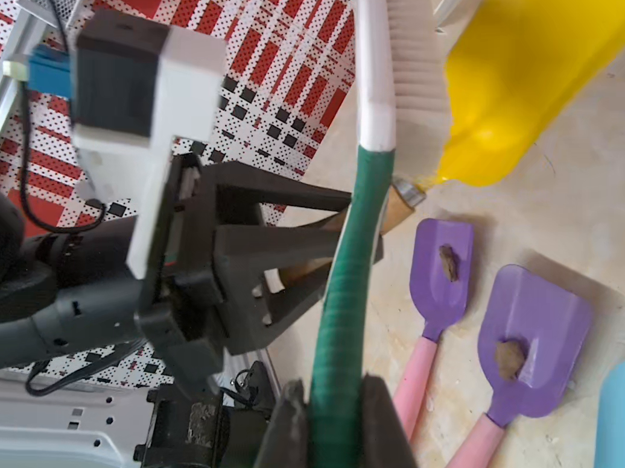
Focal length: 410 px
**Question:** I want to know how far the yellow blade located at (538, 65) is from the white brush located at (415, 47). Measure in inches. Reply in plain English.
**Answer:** distance from the yellow blade located at (538, 65) to the white brush located at (415, 47) is roughly 2.3 inches

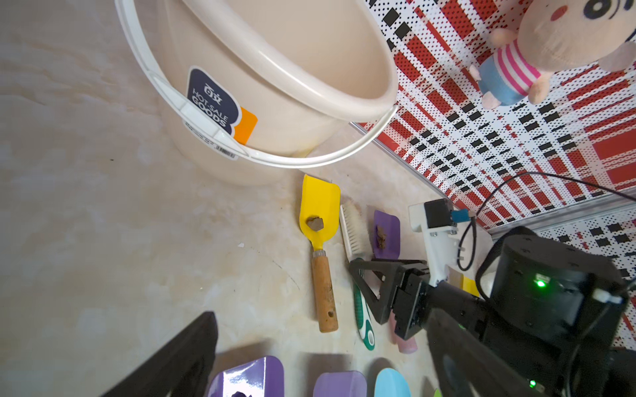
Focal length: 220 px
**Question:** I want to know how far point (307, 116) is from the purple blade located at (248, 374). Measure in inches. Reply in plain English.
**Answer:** distance from point (307, 116) to the purple blade located at (248, 374) is roughly 8.4 inches

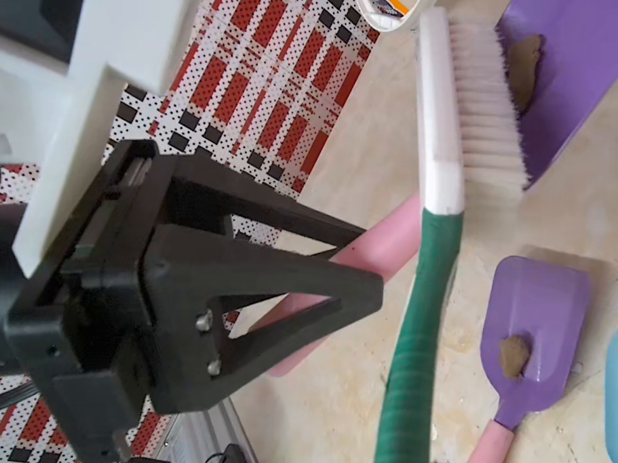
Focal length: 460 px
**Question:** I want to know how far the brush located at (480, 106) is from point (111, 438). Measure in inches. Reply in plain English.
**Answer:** distance from the brush located at (480, 106) to point (111, 438) is roughly 5.9 inches

